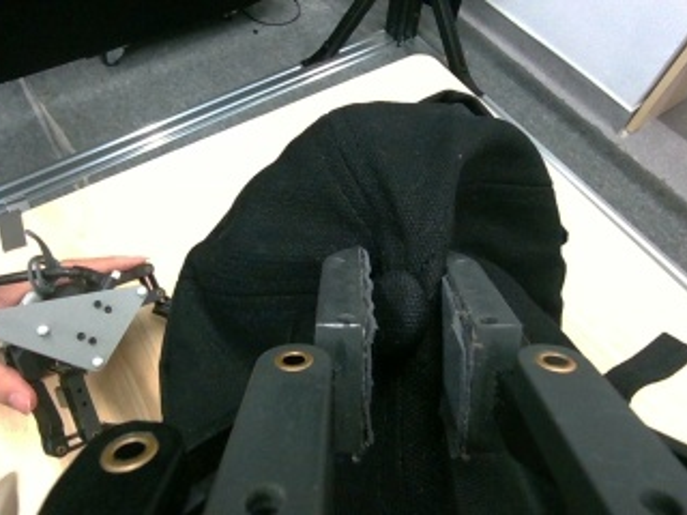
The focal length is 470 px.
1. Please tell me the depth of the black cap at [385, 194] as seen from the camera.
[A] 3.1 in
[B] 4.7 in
[B]
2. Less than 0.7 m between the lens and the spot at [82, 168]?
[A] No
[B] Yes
[A]
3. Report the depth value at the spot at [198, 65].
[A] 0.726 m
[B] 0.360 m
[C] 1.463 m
[C]
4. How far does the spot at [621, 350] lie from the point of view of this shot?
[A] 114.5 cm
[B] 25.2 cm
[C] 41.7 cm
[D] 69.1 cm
[C]
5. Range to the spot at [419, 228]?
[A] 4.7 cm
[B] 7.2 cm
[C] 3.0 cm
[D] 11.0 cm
[D]
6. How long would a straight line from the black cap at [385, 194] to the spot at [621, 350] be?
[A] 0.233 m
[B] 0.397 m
[B]
